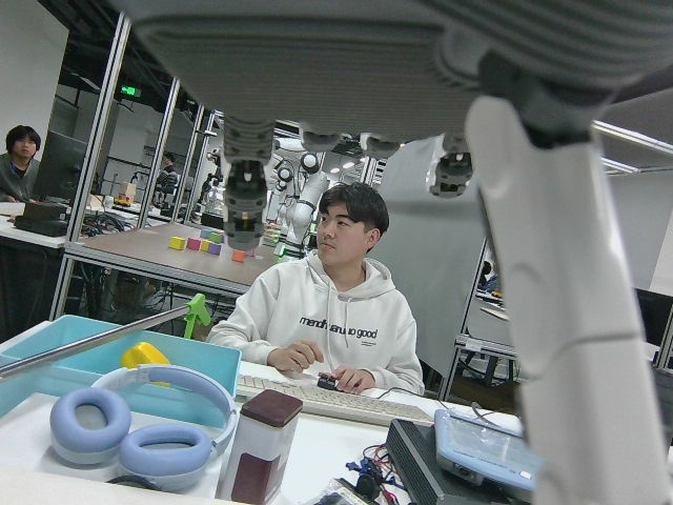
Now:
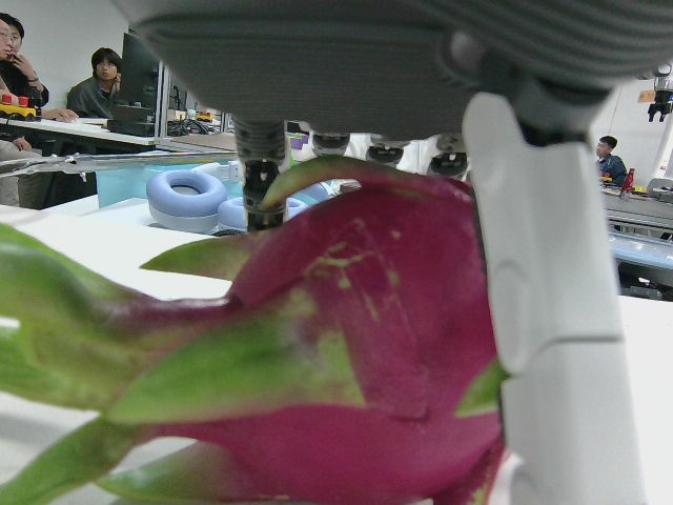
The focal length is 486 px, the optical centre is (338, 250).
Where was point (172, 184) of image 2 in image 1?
[78, 405]
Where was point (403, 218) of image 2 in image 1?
out of view
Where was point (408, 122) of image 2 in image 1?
on the gripper
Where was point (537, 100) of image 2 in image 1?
on the gripper
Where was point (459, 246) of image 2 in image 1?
out of view
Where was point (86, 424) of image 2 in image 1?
out of view
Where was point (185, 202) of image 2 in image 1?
[88, 439]
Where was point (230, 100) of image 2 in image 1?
on the gripper
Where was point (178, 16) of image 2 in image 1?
on the gripper
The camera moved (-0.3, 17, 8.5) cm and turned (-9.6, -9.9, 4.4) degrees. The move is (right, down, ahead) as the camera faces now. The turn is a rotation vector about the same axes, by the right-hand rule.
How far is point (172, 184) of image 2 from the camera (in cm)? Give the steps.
In image 1: (78, 405)
Lens distortion: small
Corrected for the turn = (78, 405) rotated by (9.6, 9.9, -4.4) degrees = (193, 326)
Shift in y = 326 - 184 = 142 px
Pixels from centre = 326 - 250 = 76 px
Depth = (focal length · move down - pixels from centre · move ahead) / shift = (486 · 17 - 76 · 8.5) / 142 = (8262 - 646) / 142 = 7616 / 142 = 53.6 cm
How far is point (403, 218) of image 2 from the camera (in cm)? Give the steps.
In image 1: out of view, so can't triangulate
Depth ≈ 11.2 cm
